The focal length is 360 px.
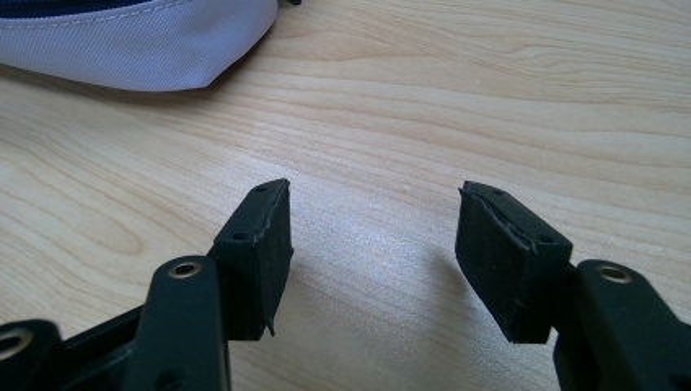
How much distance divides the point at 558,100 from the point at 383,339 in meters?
0.126

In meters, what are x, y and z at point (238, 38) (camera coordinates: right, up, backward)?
(-0.044, 0.065, -0.147)

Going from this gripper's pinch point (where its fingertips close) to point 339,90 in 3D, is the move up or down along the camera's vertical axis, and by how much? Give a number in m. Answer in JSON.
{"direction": "up", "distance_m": 0.053}

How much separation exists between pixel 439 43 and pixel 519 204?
0.121 m

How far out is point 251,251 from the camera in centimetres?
6.7

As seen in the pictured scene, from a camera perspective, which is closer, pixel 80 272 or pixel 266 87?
pixel 80 272

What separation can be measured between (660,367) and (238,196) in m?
0.117

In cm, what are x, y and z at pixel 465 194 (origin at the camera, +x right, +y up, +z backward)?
(3.1, 0.0, -9.0)

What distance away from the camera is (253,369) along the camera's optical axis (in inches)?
3.88

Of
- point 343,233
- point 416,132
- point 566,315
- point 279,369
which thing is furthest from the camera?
point 416,132

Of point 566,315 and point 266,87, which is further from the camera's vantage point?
point 266,87

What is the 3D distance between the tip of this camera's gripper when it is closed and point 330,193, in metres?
0.023

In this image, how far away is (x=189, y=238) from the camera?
0.120 m

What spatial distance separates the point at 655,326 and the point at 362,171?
0.095m

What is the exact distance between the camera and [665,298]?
10.7 centimetres

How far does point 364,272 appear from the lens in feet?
0.371

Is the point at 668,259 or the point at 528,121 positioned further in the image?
the point at 528,121

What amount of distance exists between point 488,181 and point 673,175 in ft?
0.230

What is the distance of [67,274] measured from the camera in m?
0.114

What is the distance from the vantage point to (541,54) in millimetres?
168

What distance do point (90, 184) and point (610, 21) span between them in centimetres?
25.3

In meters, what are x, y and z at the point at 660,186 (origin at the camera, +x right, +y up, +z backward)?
(0.115, 0.003, -0.129)

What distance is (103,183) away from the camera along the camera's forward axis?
13.2cm

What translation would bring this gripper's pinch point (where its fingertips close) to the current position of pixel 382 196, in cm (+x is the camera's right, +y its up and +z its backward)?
(0.5, 0.6, -1.6)

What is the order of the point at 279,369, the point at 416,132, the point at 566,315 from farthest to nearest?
the point at 416,132 > the point at 279,369 > the point at 566,315

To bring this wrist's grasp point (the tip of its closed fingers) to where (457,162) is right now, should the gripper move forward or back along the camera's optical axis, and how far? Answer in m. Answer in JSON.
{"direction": "forward", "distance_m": 0.023}

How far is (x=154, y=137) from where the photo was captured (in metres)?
0.144
